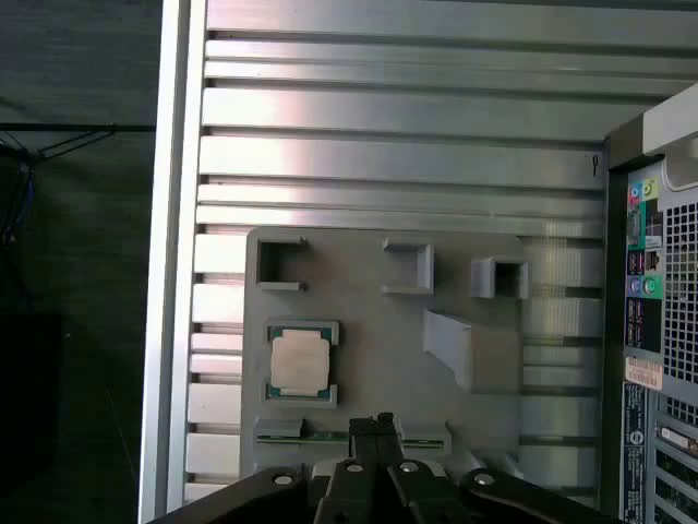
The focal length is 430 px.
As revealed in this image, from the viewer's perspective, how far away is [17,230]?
3.970 ft

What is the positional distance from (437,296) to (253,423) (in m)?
0.174

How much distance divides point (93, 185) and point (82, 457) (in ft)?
2.494

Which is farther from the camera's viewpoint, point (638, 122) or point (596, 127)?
point (596, 127)

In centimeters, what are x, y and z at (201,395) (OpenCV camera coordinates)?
(-11.7, 10.3, 34.5)

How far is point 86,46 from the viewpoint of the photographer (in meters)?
1.241

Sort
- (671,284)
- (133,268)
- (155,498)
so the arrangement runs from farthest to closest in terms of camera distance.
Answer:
(133,268), (155,498), (671,284)

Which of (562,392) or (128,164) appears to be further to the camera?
(128,164)

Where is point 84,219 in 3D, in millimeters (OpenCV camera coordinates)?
(-743, -132, 1215)

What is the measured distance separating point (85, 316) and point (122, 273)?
0.512ft

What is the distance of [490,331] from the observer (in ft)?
0.659

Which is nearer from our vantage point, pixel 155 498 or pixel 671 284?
pixel 671 284

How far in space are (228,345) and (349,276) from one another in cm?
11.2

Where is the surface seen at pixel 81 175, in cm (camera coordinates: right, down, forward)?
(-75.7, -26.0, 122.2)

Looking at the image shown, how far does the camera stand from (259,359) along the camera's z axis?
1.111ft

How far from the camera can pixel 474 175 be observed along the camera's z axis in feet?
1.147

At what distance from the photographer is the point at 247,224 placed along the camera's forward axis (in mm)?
350

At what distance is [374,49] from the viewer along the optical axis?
0.353m

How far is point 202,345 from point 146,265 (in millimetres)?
971

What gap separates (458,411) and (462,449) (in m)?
0.030

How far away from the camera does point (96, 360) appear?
1191mm

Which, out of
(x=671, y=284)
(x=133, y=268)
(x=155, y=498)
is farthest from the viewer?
(x=133, y=268)

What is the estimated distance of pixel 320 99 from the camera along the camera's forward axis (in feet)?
1.154
